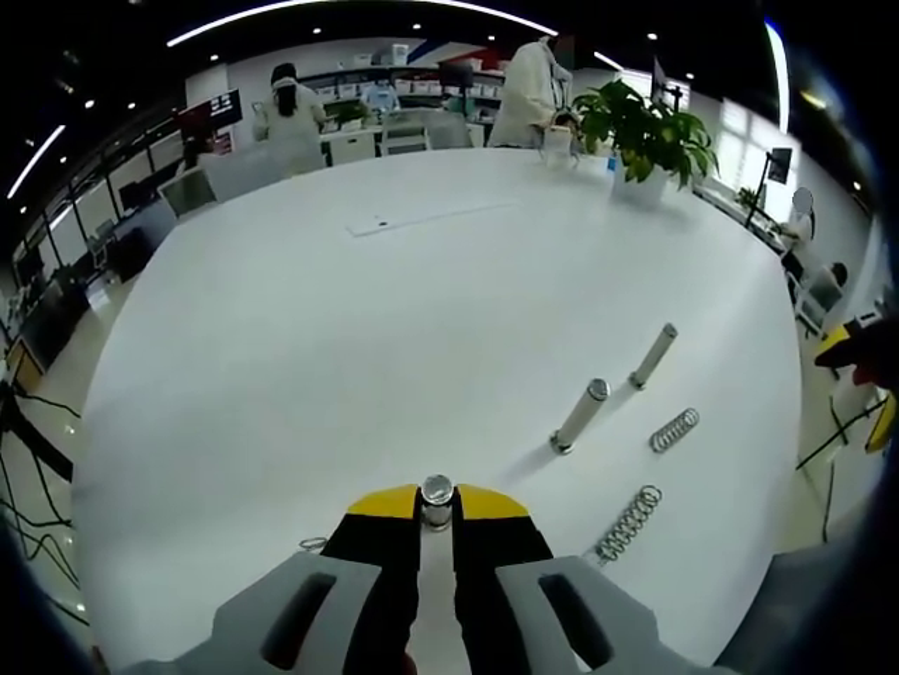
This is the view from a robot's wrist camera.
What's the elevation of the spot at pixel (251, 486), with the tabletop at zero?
~0 mm
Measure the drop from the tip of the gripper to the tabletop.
~39 mm
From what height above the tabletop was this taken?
~163 mm
